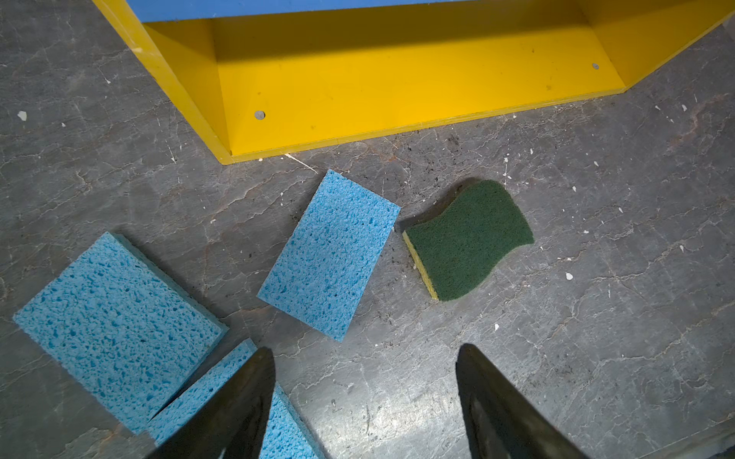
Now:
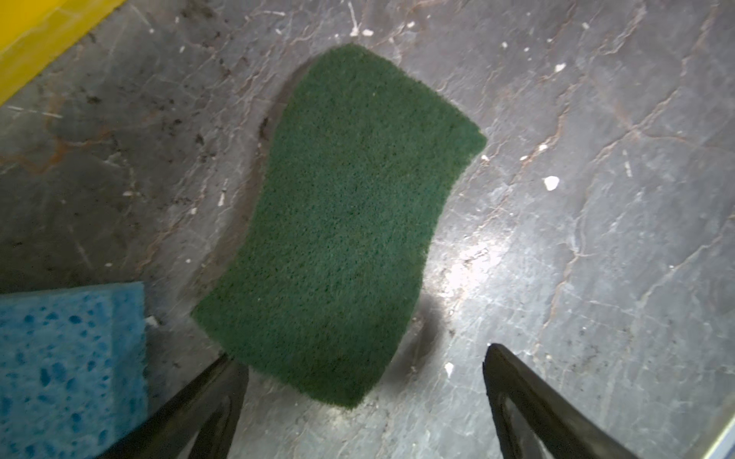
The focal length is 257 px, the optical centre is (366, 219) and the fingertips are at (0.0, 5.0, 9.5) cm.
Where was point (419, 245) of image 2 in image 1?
[496, 258]
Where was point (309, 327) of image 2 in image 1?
[447, 258]
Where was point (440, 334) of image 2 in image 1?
[497, 308]
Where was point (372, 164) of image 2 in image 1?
[491, 221]
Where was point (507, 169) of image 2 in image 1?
[550, 258]
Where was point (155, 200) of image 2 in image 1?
[413, 189]
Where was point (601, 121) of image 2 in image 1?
[600, 265]
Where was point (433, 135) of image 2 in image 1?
[516, 225]
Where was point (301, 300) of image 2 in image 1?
[449, 246]
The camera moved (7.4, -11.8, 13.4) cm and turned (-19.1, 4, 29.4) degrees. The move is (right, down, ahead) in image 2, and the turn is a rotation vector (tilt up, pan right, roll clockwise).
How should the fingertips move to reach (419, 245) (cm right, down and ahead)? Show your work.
Same point in image 1: (496, 258)
Lens distortion: small
Without the rotation = (496, 258) rotated by (19.1, -4, -29.4) degrees = (461, 109)
Parallax in y = 109 − 245 = -136 px
Pixels from centre = 109 − 219 = -110 px
Depth = (focal length × move down − pixels from centre × move ahead) ÷ parallax = (257 × (-11.8) − (-110) × 13.4) ÷ (-136) = (-3032.6 − (-1474)) ÷ (-136) = -1558.6 ÷ (-136) = 11.5 cm
Right of the camera = (x − centre x) × depth ÷ focal length = (419 − 366) × 11.5 ÷ 257 = 2.4 cm
Down from the camera = (y − centre y) × depth ÷ focal length = (245 − 219) × 11.5 ÷ 257 = 1.2 cm
From the fingertips = (right, down, depth) − fingertips = (2.4, 1.2, 11.5) − (0.0, 5.0, 9.5) = (2.4, -3.8, 2.0) cm
Between the fingers? no
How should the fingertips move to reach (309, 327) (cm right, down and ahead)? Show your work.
Same point in image 1: (447, 258)
Lens distortion: small
Without the rotation = (447, 258) rotated by (19.1, -4, -29.4) degrees = (417, 134)
Parallax in y = 134 − 327 = -193 px
Pixels from centre = 134 − 219 = -85 px
Depth = (focal length × move down − pixels from centre × move ahead) ÷ parallax = (257 × (-11.8) − (-85) × 13.4) ÷ (-193) = (-3032.6 − (-1139)) ÷ (-193) = -1893.6 ÷ (-193) = 9.8 cm
Right of the camera ≈ -2.2 cm
Down from the camera ≈ 3.9 cm
From the fingertips = (right, down, depth) − fingertips = (-2.2, 3.9, 9.8) − (0.0, 5.0, 9.5) = (-2.2, -1.1, 0.3) cm
Between the fingers? maybe
